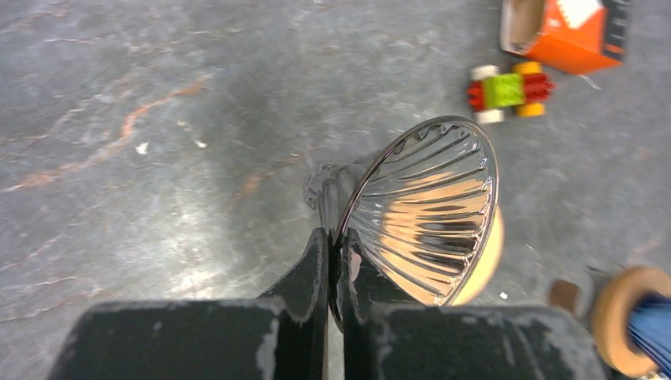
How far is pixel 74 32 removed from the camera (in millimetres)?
270

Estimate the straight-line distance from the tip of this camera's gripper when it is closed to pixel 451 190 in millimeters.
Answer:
76

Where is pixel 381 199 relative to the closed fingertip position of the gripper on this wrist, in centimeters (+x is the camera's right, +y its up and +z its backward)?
(2.6, 1.3, -5.3)

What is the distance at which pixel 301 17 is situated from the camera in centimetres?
32.9

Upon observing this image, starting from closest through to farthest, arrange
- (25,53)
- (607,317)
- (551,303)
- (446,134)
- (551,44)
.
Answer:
(446,134) → (25,53) → (607,317) → (551,303) → (551,44)

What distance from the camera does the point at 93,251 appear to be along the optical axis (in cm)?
28.6

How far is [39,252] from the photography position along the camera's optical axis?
0.273 m

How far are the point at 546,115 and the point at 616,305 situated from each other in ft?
0.822

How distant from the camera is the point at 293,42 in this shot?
1.076ft

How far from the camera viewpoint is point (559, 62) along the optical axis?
411 millimetres

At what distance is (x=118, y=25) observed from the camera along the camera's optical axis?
0.280 metres

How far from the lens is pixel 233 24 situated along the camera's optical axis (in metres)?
0.309

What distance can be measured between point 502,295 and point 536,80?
0.268m

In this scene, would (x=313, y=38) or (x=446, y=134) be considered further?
(x=313, y=38)

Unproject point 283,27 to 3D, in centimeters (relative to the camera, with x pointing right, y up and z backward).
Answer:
(-5.4, 15.6, -32.4)

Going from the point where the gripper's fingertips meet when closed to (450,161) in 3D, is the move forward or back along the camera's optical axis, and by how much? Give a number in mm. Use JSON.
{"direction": "forward", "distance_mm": 26}

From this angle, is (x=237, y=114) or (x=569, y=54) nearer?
(x=237, y=114)

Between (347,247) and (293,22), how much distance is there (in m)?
0.282

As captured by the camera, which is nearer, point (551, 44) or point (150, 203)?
point (150, 203)

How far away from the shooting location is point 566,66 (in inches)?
16.60

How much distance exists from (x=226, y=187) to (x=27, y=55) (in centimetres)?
17.8

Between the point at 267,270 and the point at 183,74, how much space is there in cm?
19.6

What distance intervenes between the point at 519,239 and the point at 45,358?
1.668 ft

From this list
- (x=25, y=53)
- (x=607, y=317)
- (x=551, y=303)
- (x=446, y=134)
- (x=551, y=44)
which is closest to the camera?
(x=446, y=134)

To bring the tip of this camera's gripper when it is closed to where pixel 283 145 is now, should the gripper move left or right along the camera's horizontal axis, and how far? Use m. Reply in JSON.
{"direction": "left", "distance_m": 0.054}

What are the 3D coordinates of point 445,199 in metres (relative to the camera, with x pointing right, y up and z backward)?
(0.059, -0.005, -0.192)

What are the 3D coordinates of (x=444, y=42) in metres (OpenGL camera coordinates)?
(0.116, 0.167, -0.383)
